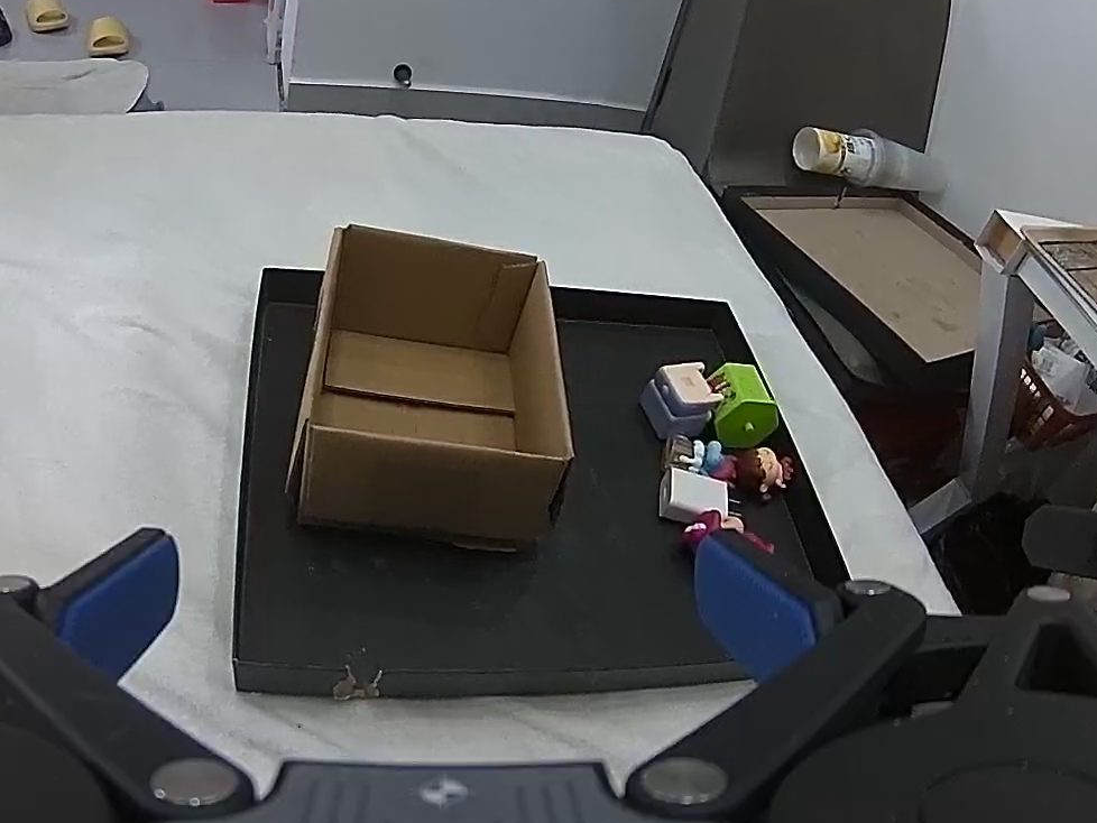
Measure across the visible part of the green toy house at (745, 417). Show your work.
Actual size ≈ 6.7 cm
Edges: (742, 362), (748, 448)
Size in the image = sqrt((748 - 742)^2 + (448 - 362)^2) = 86 px
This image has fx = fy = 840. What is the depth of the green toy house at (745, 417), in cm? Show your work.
Depth = focal length * actual size / size in the image = 840 * 6.7 / 86 = 65.4 cm
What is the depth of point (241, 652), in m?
0.432
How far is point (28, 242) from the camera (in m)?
0.675
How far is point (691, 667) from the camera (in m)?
0.450
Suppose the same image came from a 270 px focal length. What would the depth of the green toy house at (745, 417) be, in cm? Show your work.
Depth = focal length * actual size / size in the image = 270 * 6.7 / 86 = 21.0 cm
